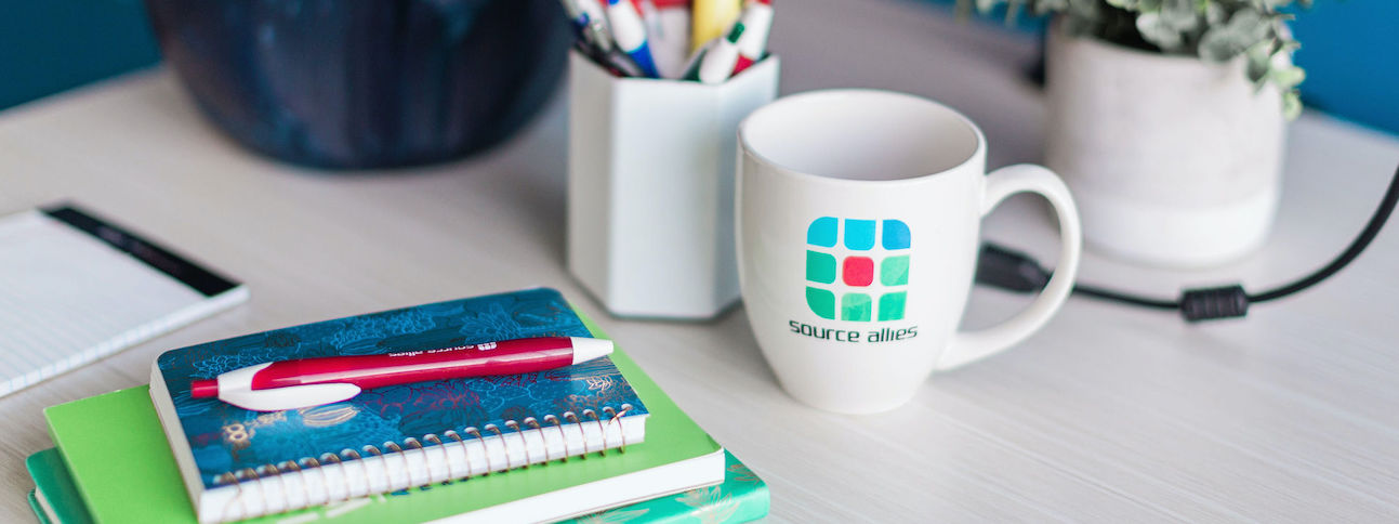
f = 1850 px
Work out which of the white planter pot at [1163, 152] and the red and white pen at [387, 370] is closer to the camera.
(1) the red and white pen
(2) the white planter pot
1

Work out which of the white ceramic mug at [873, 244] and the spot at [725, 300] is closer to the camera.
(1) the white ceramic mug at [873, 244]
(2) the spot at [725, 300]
1

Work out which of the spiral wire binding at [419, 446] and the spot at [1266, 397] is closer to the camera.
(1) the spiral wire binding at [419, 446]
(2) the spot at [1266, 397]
1

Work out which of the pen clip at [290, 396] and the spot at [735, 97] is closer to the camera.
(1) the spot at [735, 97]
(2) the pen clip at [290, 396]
2

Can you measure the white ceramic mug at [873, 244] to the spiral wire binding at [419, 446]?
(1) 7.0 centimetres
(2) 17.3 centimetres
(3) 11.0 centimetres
2

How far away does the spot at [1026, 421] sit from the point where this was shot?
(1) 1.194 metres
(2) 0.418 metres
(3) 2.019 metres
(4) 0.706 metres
4

